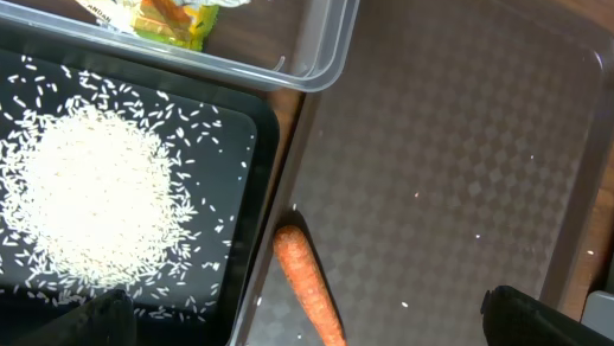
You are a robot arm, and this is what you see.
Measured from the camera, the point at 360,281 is 329 millimeters away.
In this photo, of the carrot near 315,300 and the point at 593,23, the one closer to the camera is the carrot near 315,300.
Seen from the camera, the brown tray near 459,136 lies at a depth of 341 millimeters.
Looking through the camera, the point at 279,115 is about 301 millimeters away.
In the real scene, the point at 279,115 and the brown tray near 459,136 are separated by 162 millimeters, point to point.
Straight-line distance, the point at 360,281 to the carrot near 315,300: 49 millimeters.
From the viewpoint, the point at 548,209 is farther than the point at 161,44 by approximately 187 millimeters.
